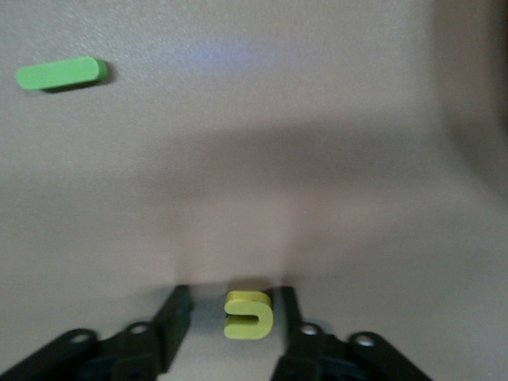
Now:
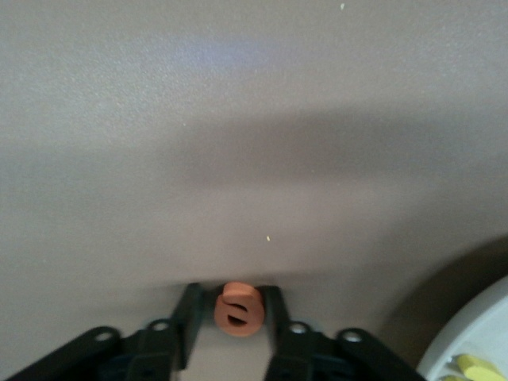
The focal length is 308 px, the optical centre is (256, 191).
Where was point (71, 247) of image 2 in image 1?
out of view
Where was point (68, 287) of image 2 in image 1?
out of view
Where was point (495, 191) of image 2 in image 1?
out of view
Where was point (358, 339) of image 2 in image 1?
on the gripper
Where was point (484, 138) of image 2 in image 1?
out of view
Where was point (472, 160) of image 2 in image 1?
out of view
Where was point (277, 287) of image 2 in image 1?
on the gripper
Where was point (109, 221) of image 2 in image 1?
out of view
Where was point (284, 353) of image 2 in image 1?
on the gripper
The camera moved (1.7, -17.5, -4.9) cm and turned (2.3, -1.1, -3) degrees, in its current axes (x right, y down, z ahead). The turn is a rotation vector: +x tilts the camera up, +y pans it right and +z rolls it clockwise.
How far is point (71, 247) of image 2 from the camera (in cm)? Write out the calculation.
In image 1: out of view, so can't triangulate
Depth by eye: about 15.2 cm
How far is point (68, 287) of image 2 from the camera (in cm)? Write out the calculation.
In image 1: out of view, so can't triangulate
Depth by eye: about 15.8 cm
